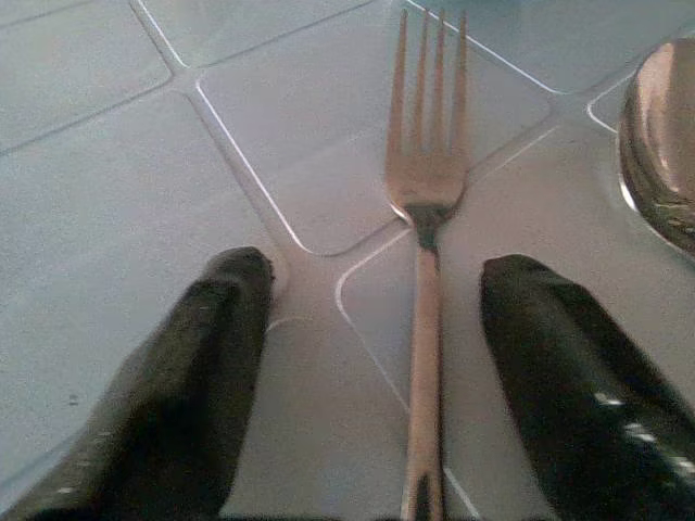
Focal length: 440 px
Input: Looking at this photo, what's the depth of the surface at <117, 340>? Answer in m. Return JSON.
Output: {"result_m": 0.098}
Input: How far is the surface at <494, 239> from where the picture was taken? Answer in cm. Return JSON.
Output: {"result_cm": 11.0}
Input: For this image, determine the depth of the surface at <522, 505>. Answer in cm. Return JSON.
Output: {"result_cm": 7.4}
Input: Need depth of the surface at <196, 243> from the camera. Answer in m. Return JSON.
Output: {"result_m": 0.114}
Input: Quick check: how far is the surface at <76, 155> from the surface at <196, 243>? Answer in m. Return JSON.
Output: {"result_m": 0.060}
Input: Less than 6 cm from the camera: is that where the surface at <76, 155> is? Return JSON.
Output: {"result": false}
